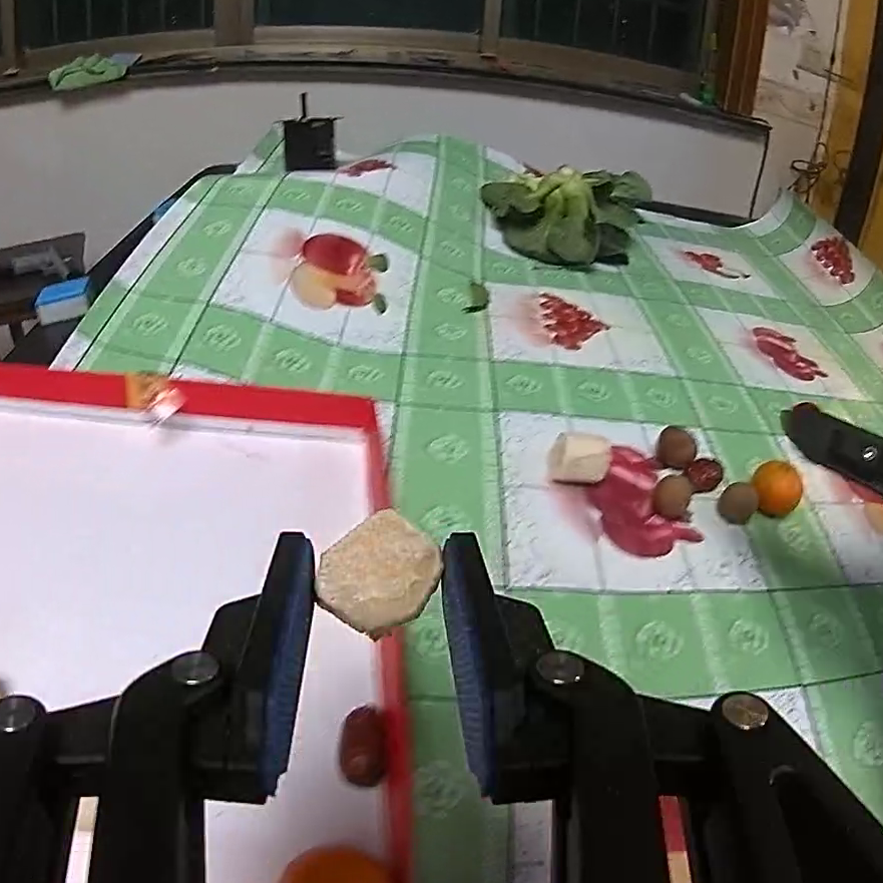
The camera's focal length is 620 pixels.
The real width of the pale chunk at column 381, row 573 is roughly two centimetres.
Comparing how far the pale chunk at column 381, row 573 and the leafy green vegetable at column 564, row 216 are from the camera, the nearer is the pale chunk.
